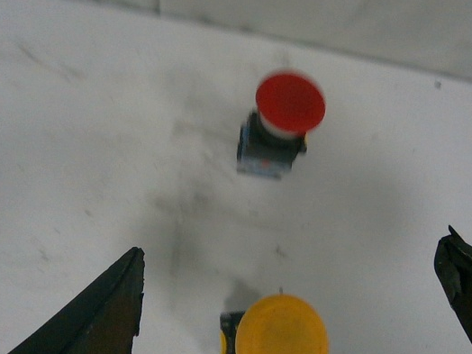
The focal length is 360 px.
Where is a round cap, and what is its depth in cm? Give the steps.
Position in the image: (281, 338)
Edge pixels: (236, 336), (327, 336)
Apparent size = 327 − 236 = 91 px
Actual size ≈ 3.6 cm
Distance = focal length × actual size / apparent size = 360 × 3.6 / 91 = 14.2 cm
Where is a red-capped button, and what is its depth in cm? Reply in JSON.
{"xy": [290, 104], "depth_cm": 18.5}
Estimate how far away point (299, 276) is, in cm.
22.5
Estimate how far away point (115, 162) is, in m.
0.23
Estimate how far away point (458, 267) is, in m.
0.09
